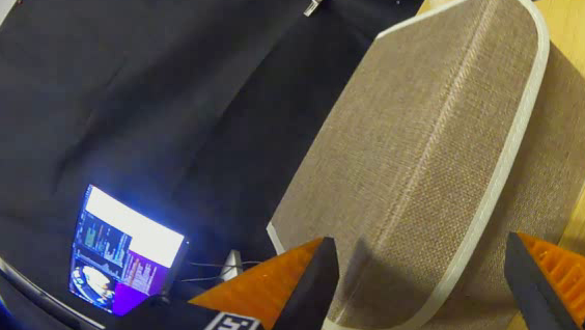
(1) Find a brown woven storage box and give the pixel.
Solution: column 435, row 155
